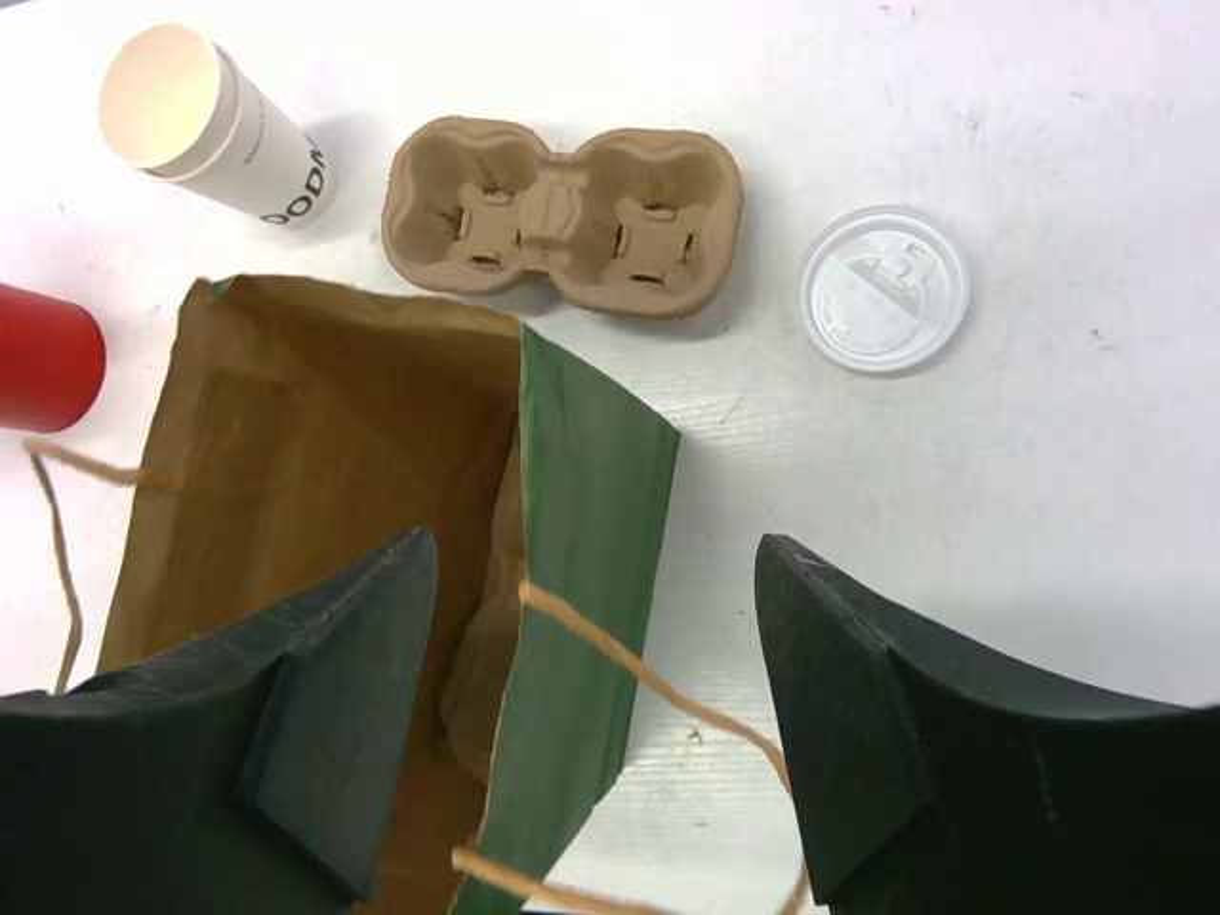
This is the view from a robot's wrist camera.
width of the white lid at column 887, row 277 - 90 mm
estimated 3D distance, the brown pulp cup carrier at column 630, row 220 to the white lid at column 887, row 277 - 155 mm
